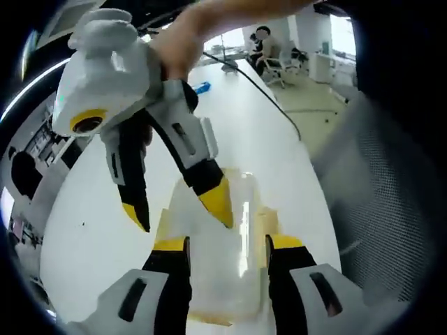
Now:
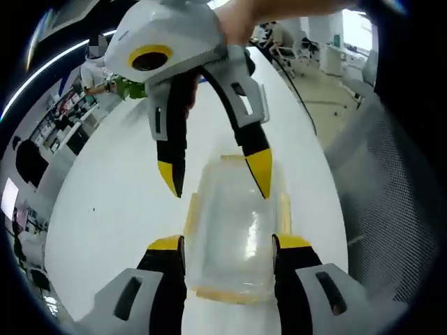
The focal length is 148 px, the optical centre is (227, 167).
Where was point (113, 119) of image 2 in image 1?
hidden
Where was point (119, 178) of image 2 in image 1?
[107, 194]
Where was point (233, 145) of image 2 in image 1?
hidden
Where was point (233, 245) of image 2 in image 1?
[215, 261]
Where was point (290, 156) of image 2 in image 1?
[274, 167]
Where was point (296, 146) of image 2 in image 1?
[280, 156]
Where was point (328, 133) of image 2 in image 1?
[320, 141]
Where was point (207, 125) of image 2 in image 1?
hidden
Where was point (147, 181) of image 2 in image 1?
hidden
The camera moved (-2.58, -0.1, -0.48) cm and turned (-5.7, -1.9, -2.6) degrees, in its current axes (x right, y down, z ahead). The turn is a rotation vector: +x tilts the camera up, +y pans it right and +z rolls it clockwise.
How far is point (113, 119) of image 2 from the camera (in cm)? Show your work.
Same point in image 1: hidden, so can't triangulate
Depth ≈ 68.6 cm
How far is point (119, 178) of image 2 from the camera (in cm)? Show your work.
Same point in image 1: (107, 194)
Lens distortion: too large to triangulate
Depth ≈ 33.6 cm
